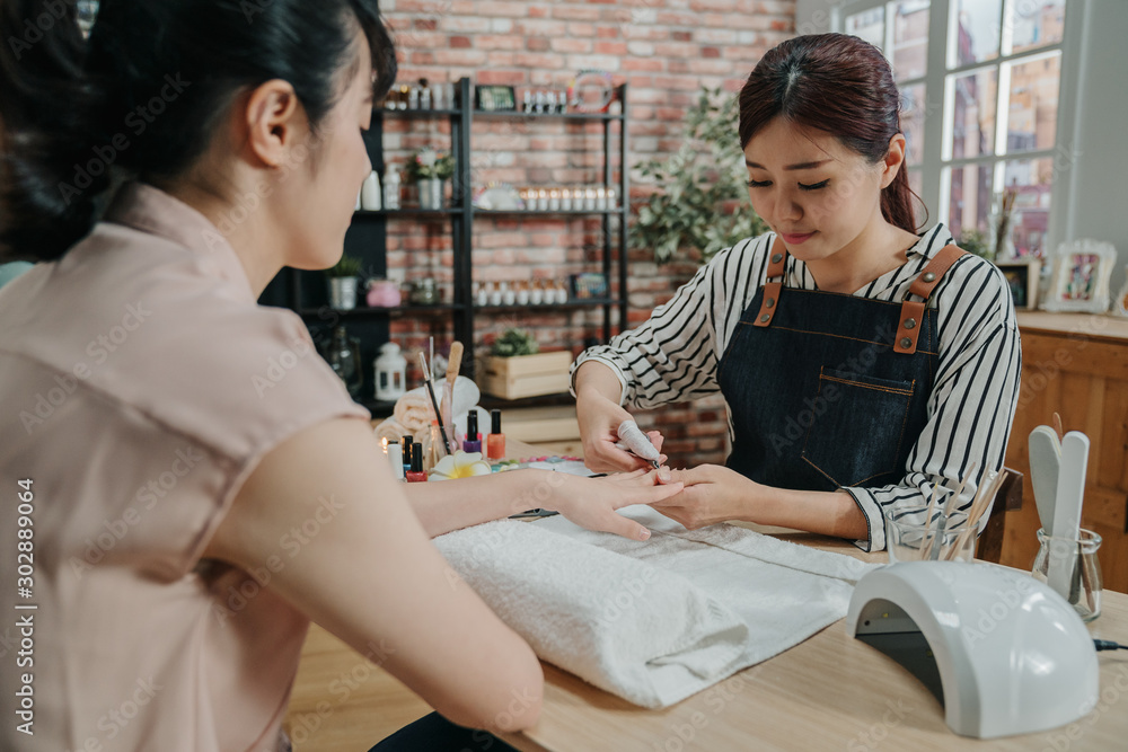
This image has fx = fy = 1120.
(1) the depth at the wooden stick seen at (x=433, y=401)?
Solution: Around 1.485 m
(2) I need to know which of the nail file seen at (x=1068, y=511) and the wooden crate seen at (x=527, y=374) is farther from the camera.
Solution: The wooden crate
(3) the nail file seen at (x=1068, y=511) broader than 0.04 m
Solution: Nope
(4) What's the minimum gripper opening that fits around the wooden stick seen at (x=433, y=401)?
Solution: Around 0.010 m
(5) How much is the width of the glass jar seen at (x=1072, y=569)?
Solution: Around 0.054 m
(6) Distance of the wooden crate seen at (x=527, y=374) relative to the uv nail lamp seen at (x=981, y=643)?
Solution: Around 2.736 m
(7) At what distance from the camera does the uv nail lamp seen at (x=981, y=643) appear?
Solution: Around 0.796 m
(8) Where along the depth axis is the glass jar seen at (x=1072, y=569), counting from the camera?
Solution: Around 0.938 m
